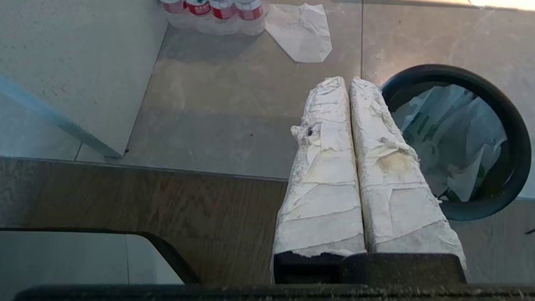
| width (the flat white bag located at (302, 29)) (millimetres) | 160 |
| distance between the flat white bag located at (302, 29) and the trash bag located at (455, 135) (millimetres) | 535 |
